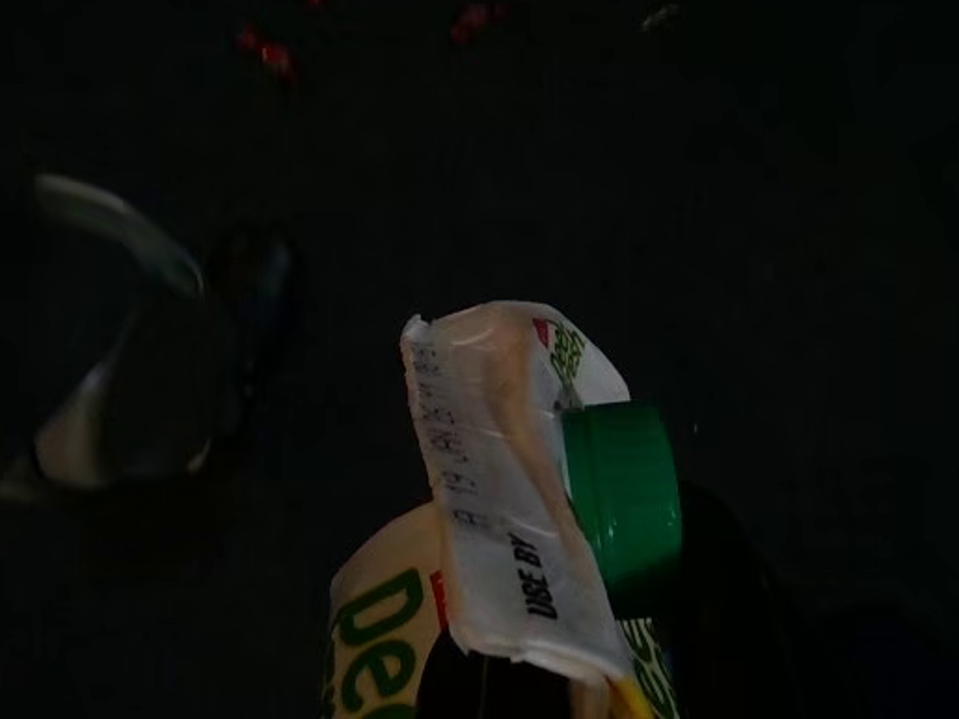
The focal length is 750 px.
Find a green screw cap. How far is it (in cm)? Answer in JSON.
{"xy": [621, 466], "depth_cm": 8.3}
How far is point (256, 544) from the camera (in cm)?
61.7
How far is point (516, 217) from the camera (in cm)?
61.3
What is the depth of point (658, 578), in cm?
8.1
